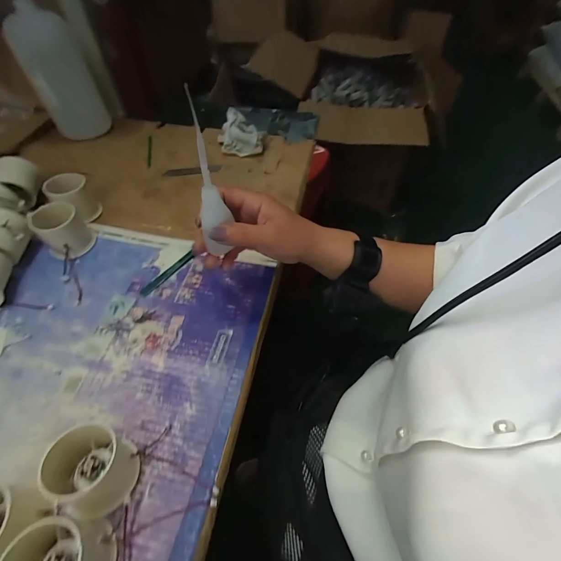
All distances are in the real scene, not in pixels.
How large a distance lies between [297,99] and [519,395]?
1.334 metres

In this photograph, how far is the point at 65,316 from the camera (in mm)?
351

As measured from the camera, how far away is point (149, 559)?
23.0 centimetres

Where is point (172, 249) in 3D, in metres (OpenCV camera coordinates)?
(-0.146, -0.043, 0.417)

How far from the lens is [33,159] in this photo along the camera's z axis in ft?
1.815

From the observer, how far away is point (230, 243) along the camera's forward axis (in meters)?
0.282

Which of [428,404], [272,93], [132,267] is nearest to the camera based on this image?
[428,404]

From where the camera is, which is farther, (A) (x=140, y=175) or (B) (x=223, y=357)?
(A) (x=140, y=175)

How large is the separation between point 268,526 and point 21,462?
9.98 inches

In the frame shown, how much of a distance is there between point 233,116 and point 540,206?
487 mm

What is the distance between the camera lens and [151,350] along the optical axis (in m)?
0.328

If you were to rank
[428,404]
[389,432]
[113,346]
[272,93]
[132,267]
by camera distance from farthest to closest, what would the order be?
[272,93], [132,267], [113,346], [389,432], [428,404]

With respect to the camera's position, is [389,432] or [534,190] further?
[534,190]

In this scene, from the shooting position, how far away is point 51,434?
0.912 ft

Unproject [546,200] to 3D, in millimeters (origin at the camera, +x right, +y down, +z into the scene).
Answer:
(192, -58, 221)

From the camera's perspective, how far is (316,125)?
64.5cm

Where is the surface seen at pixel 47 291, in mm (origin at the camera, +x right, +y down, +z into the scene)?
(-279, 13, 368)

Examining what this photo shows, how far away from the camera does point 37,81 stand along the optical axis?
1.676ft

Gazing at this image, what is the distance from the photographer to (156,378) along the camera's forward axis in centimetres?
31.0

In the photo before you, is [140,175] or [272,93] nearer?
[140,175]

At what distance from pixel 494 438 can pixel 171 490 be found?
0.243m

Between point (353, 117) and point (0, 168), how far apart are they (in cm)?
120.0

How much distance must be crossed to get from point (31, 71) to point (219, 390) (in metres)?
0.595
